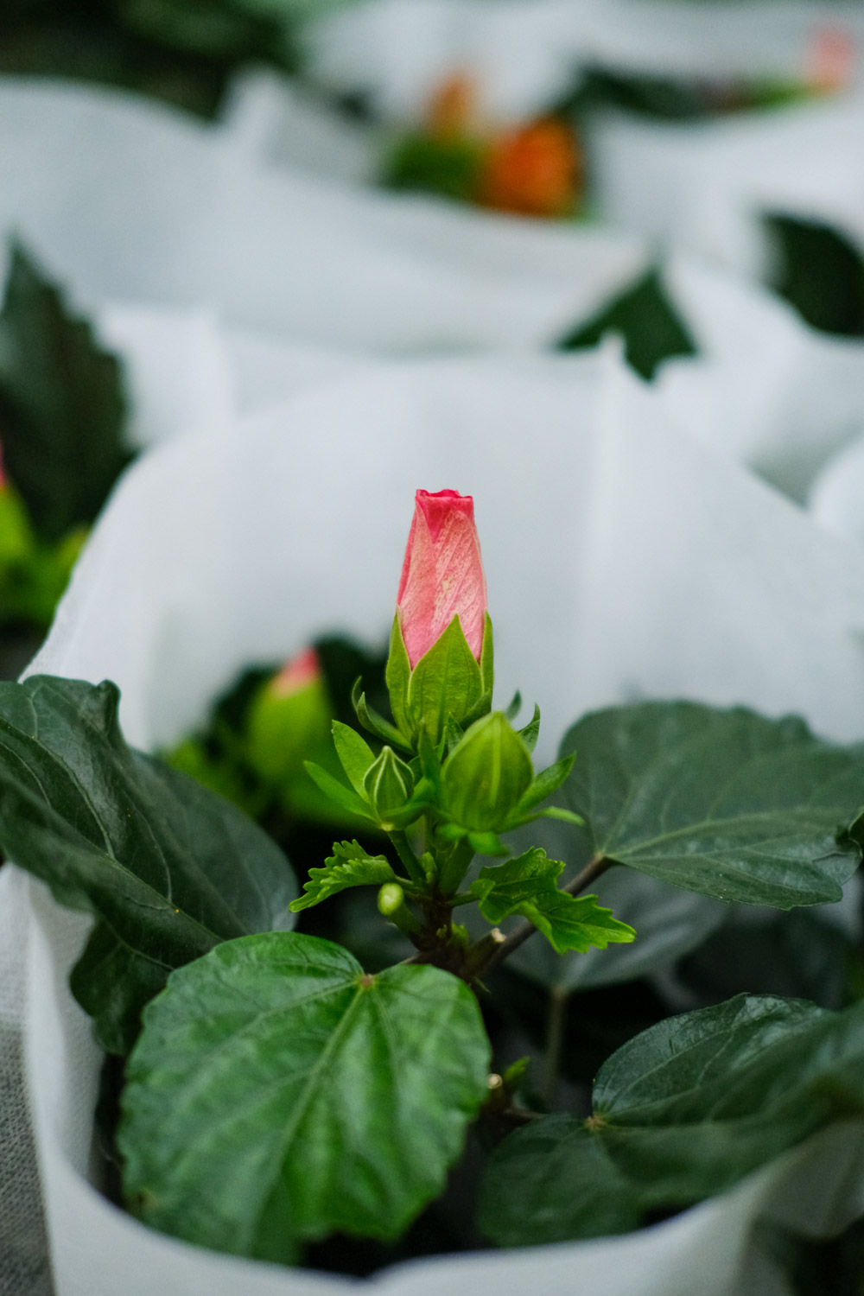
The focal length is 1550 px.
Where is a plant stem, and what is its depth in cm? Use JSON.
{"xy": [531, 928], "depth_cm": 32.2}
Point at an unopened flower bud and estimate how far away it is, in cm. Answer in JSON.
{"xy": [439, 619], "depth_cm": 31.7}
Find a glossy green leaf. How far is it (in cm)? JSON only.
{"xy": [298, 1096], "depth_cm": 28.1}
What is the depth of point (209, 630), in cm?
47.0
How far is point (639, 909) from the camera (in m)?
0.406
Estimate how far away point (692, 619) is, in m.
0.450
